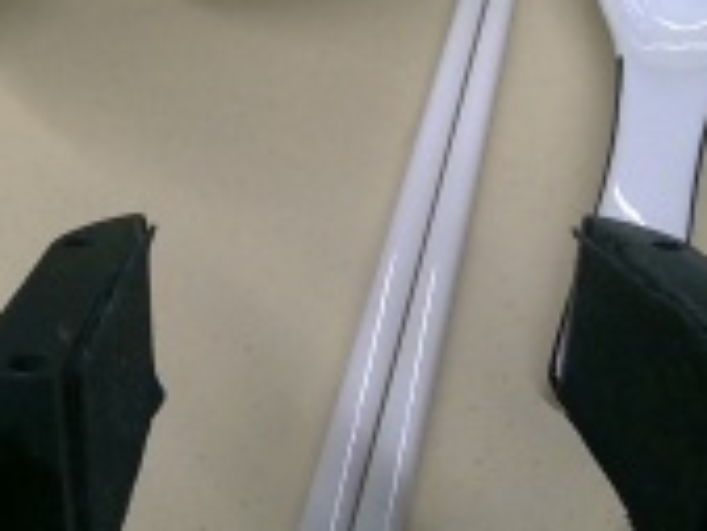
As far as I can tell, the spoon at 671,22 is 0.209 metres from the camera.
The point at 604,365 appears at a camera distance of 0.097 metres.
Seen from the camera, the point at 303,131 lies at a depth of 0.218 metres.
In camera coordinates, the point at 437,148 has a depth of 0.208 metres.
The distance from the camera to the point at 332,319 is 0.193 metres.
The real-world distance between the point at 604,365 and the spoon at 671,22 is approximately 0.137 metres.
